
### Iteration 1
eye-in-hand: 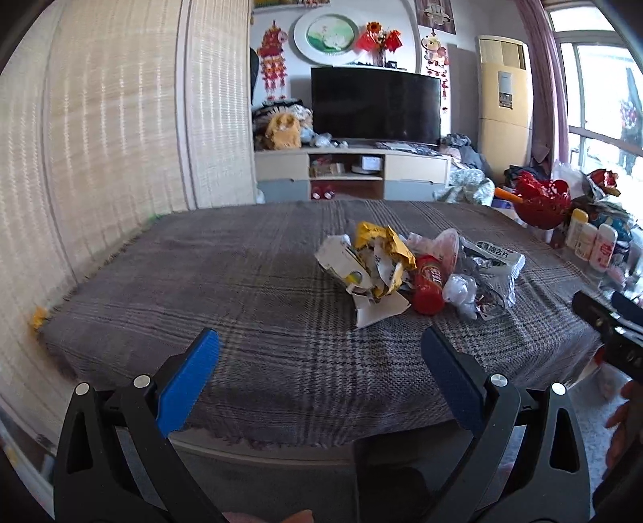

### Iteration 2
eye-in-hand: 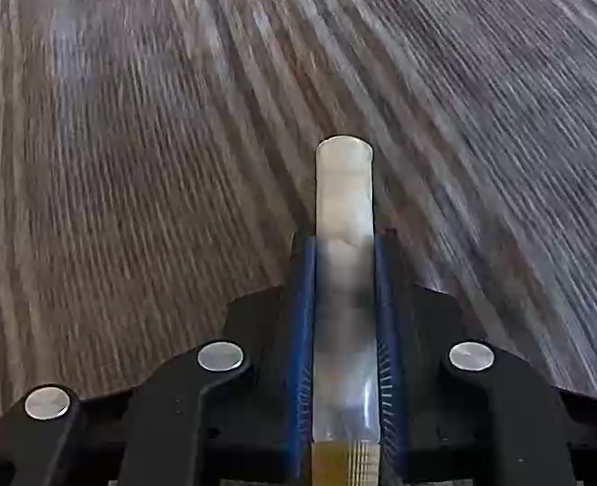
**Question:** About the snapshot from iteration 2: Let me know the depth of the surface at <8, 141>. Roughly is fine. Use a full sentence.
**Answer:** Looking through the camera, the surface at <8, 141> is about 16 cm away.

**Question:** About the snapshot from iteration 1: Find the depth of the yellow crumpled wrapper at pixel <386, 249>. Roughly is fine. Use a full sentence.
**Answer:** Looking through the camera, the yellow crumpled wrapper at pixel <386, 249> is about 24 cm away.

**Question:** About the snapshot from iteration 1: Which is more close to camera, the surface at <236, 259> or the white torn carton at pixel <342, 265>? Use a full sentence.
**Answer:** From the camera's viewpoint, the closer of the surface at <236, 259> and the white torn carton at pixel <342, 265> is the white torn carton at pixel <342, 265>.

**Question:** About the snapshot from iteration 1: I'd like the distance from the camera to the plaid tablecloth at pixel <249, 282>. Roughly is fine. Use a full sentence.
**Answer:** The plaid tablecloth at pixel <249, 282> has a depth from the camera of 31 cm.

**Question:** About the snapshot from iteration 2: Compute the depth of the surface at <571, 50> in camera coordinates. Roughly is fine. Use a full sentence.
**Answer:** As far as I can tell, the surface at <571, 50> is 15 cm from the camera.

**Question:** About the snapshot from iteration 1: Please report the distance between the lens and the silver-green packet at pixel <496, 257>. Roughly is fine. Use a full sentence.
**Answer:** The z-distance from the camera to the silver-green packet at pixel <496, 257> is 25 cm.

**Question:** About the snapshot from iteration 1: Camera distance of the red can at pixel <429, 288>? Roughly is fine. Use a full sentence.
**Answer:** The z-distance from the camera to the red can at pixel <429, 288> is 25 cm.

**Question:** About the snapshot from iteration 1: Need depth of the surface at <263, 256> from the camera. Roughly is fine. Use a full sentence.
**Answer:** Seen from the camera, the surface at <263, 256> lies at a depth of 37 cm.

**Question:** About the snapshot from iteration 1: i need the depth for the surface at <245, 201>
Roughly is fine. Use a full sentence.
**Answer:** Measured from the camera, the surface at <245, 201> is 110 cm away.

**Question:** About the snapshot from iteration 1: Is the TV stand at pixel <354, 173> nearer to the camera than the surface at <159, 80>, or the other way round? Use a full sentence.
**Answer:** When the surface at <159, 80> and the TV stand at pixel <354, 173> are compared by distance to the camera, the closer is the surface at <159, 80>.

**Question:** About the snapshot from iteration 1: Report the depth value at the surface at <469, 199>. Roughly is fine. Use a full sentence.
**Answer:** From where the picture was taken, the surface at <469, 199> is about 142 cm away.

